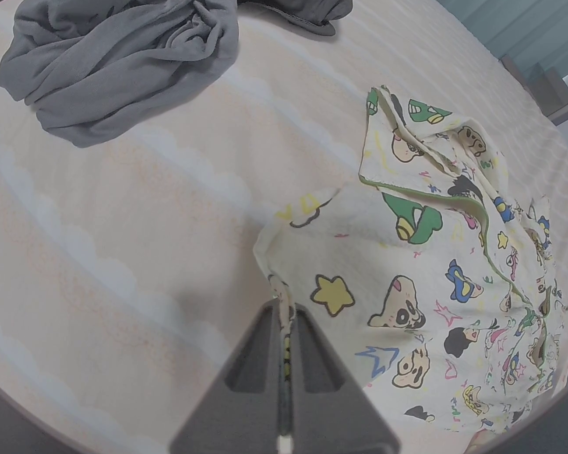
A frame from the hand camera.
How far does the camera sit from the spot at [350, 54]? 19.9 centimeters
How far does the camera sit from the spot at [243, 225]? 13.0 centimeters
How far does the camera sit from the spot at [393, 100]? 17.7 centimeters
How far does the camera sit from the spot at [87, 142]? 10.5 centimeters
